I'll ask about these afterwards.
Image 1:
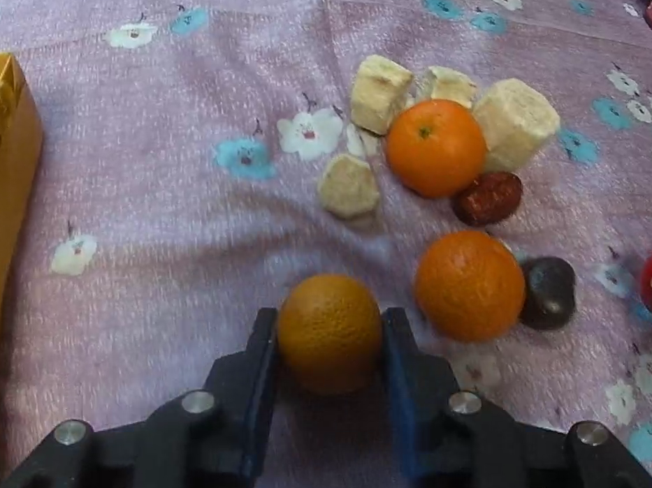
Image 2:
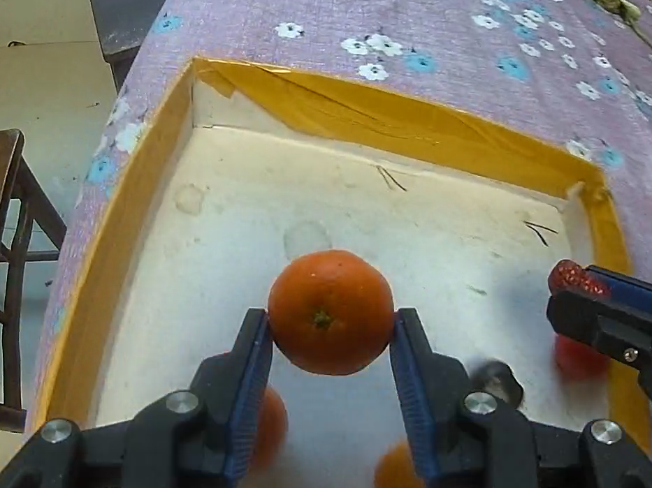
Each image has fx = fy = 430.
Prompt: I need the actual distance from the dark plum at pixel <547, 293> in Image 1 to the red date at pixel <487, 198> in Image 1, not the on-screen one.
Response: About 4.0 centimetres

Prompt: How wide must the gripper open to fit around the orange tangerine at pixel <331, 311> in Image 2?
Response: About 3.3 centimetres

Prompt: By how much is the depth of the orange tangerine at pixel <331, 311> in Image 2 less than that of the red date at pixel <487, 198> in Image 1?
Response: 4.1 centimetres

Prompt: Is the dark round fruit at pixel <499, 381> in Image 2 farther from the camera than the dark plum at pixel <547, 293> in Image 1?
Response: Yes

